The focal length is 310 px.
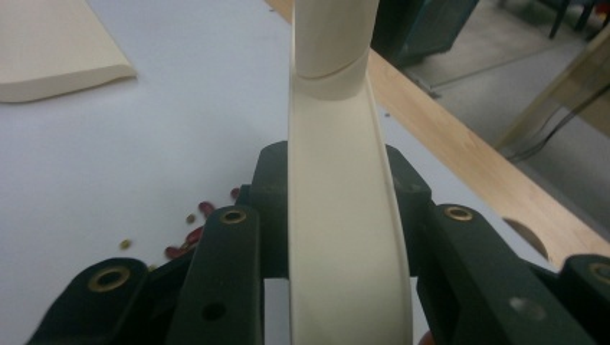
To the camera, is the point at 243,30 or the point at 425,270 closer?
the point at 425,270

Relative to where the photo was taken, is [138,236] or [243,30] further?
[243,30]

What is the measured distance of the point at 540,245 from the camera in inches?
10.08

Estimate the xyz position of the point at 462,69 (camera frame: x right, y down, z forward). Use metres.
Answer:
(0.937, -0.609, 1.844)

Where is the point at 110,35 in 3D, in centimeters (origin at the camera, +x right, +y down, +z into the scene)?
(-17.4, -12.3, 27.7)

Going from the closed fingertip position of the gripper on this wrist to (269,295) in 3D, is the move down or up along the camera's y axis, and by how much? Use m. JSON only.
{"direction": "down", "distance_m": 0.061}

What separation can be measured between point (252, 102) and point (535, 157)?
153.5cm

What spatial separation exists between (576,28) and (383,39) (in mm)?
2659

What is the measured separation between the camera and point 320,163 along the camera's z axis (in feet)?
0.27

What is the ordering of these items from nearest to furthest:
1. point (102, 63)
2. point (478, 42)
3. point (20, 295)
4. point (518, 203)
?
point (20, 295)
point (102, 63)
point (518, 203)
point (478, 42)

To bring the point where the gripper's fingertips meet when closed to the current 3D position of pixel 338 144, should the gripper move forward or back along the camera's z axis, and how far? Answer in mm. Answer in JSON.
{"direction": "back", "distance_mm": 28}

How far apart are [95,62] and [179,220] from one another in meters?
0.16

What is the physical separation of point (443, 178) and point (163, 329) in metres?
0.24

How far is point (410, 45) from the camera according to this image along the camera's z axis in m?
1.49

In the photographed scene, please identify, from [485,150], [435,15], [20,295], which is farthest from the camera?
[435,15]

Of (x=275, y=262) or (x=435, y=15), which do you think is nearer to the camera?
(x=275, y=262)

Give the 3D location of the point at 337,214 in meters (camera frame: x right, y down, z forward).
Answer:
(0.008, 0.010, 0.074)

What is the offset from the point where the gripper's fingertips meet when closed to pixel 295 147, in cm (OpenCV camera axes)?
(-1.1, -1.3, -2.8)

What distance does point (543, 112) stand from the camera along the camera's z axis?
1.20 metres

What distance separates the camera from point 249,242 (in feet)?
0.21

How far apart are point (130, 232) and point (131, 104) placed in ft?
0.36

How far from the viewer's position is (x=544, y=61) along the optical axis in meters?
2.21

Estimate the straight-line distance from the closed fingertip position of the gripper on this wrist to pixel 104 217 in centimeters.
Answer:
14.1

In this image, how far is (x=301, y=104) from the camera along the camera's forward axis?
0.09 metres

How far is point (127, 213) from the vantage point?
0.599 feet

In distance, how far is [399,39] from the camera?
4.626 ft

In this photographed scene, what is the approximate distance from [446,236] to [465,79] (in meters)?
2.00
